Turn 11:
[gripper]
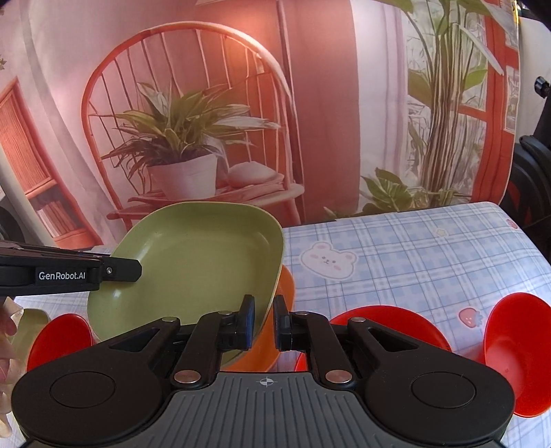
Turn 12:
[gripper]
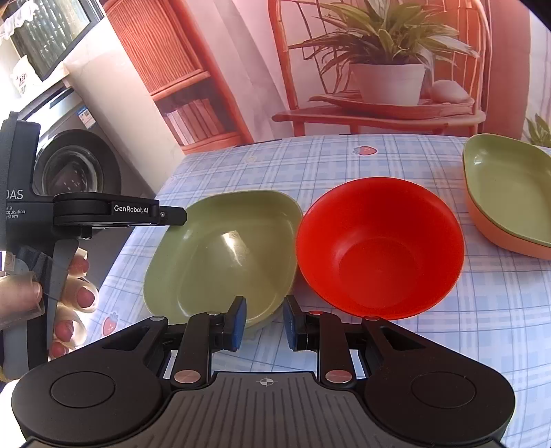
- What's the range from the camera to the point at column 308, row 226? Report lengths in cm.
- It's 18.7cm away.
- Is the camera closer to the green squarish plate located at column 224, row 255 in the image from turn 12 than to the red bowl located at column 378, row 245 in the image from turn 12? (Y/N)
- N
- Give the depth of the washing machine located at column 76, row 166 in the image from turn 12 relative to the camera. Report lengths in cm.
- Estimated at 94.8cm.
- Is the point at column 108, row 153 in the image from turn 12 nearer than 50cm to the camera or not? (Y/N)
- N
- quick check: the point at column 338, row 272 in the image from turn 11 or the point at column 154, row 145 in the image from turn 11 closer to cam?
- Closer: the point at column 338, row 272 in the image from turn 11
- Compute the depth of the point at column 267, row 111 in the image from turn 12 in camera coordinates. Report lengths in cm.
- It's roughly 50.8cm from the lens.
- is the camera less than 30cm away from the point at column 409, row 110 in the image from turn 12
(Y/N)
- N
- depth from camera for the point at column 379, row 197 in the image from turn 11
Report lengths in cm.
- Roughly 48.7cm.
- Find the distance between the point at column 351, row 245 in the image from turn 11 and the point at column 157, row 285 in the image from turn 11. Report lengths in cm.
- Roughly 22.3cm.
